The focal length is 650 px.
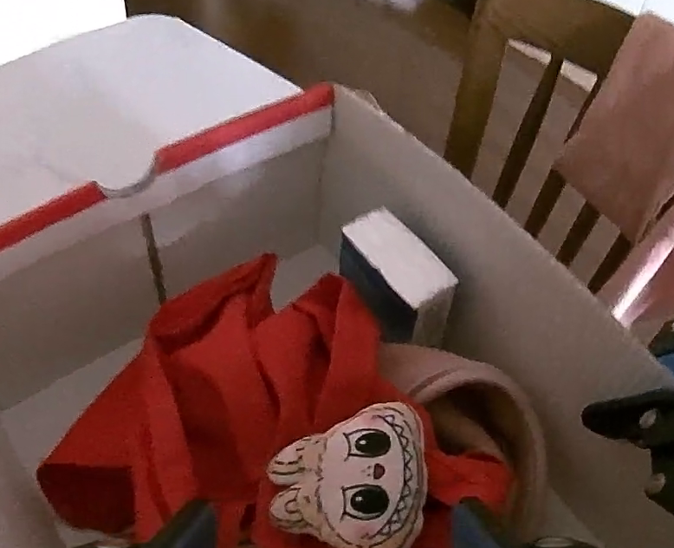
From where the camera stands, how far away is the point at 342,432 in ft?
0.665

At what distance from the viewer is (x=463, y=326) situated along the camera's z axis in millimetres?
285

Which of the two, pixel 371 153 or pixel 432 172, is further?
pixel 371 153

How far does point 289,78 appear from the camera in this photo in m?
1.780

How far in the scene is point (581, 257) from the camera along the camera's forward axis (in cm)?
75.4

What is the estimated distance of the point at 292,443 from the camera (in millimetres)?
218

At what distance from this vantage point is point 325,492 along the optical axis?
192 mm

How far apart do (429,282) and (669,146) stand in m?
0.413

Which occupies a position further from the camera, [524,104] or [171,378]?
[524,104]

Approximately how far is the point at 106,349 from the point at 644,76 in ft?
1.707

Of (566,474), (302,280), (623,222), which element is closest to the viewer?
(566,474)

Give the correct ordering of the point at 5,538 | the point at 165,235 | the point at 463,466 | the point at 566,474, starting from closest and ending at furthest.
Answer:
the point at 5,538, the point at 463,466, the point at 566,474, the point at 165,235

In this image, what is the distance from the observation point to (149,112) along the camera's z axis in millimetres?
454

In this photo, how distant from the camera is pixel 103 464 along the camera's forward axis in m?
0.238

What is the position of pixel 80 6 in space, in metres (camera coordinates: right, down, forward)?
(-0.522, -0.566, 1.190)

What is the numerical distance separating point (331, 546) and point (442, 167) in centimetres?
15.4

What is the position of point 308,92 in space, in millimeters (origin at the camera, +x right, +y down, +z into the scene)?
(-13, -86, 297)

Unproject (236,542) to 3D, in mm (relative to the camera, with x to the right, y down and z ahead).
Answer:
(-35, 92, 209)

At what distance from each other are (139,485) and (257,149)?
0.157 meters

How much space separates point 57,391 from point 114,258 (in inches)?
3.17

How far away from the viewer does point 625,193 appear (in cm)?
60.5

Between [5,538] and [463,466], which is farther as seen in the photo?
[463,466]

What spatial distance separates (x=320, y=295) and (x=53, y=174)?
0.246 metres
